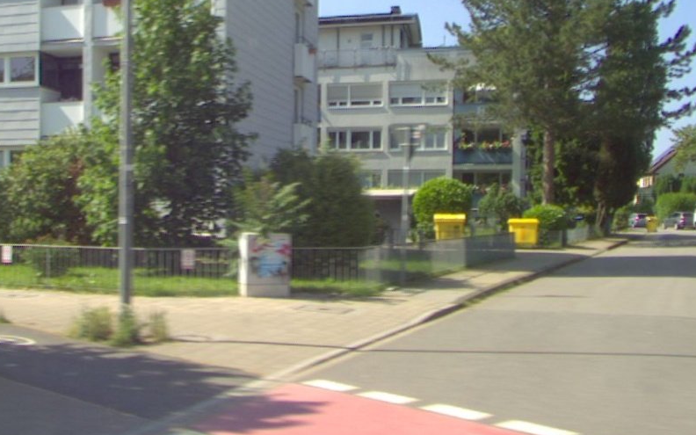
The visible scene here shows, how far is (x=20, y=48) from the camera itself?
24061 millimetres

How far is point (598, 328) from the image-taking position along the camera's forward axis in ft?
40.1

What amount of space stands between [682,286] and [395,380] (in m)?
13.2

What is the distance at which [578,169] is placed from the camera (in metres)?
55.1

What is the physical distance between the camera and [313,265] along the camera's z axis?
680 inches

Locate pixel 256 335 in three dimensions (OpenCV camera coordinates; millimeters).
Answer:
(-1125, 1368, 10418)

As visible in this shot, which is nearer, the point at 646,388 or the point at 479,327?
the point at 646,388

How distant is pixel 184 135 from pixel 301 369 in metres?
9.49

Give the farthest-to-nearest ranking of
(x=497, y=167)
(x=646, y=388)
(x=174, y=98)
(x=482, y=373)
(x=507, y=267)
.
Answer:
1. (x=497, y=167)
2. (x=507, y=267)
3. (x=174, y=98)
4. (x=482, y=373)
5. (x=646, y=388)

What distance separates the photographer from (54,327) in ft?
33.7

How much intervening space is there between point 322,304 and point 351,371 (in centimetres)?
515

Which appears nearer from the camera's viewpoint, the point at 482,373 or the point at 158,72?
the point at 482,373

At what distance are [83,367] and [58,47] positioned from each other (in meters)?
18.1

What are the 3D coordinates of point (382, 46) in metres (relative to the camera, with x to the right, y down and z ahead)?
(2.06, -10.69, 57.47)

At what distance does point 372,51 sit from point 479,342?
4833 centimetres

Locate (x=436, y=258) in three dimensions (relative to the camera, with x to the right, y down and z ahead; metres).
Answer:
(1.91, 0.90, 20.18)

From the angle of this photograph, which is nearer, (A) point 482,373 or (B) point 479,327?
(A) point 482,373

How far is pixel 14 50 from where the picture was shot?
954 inches

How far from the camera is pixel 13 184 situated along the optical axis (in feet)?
66.8

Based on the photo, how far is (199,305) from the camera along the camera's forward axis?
12920 mm

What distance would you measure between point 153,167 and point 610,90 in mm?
33752

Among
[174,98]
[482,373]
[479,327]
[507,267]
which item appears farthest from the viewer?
[507,267]

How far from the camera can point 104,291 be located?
47.1 feet
